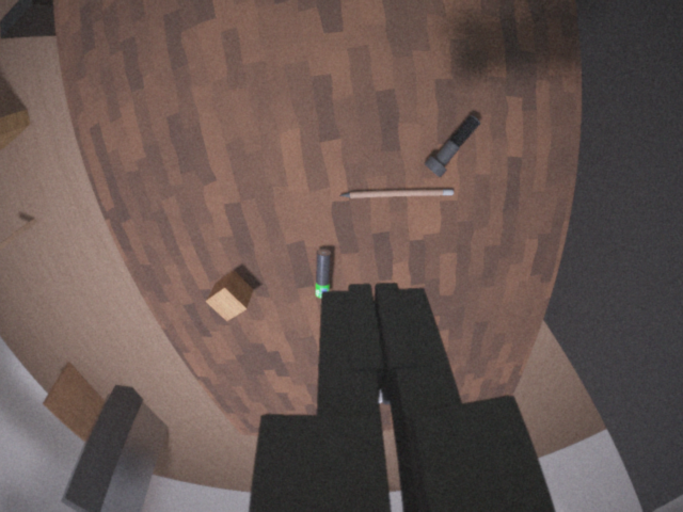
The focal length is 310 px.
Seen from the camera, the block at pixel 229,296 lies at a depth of 0.371 metres.
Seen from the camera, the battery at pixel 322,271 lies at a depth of 0.378 metres.
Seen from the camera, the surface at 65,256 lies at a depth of 1.368 metres.
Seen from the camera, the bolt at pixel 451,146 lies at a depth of 0.295 metres.
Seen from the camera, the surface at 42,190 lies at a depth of 1.137 metres.
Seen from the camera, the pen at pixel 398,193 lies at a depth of 0.336 metres.
